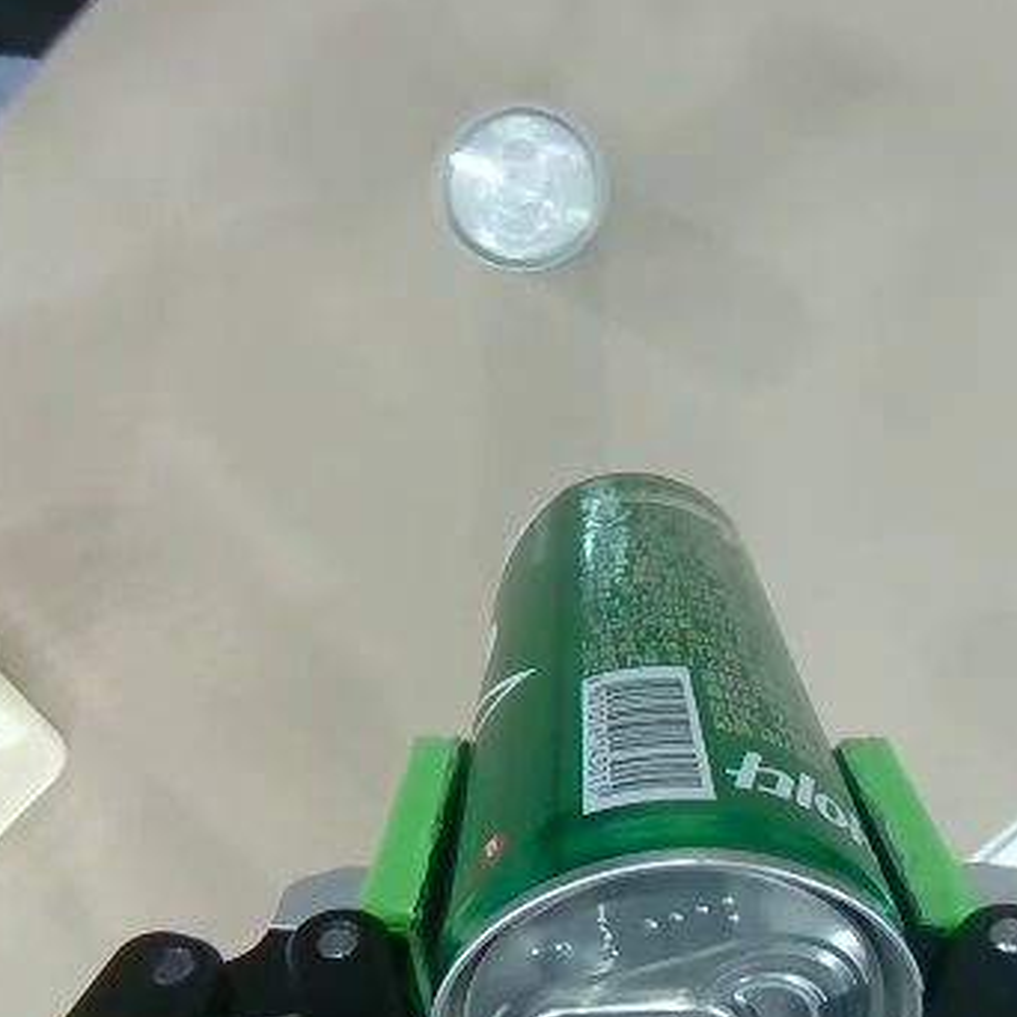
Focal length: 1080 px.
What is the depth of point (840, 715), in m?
0.495
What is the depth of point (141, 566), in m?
0.480
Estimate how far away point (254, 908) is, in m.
0.520
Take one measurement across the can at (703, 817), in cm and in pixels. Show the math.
Physical size ≈ 4.4 cm
Edges: (459, 817), (857, 817)
Size in pixels = 857 − 459 = 398 px
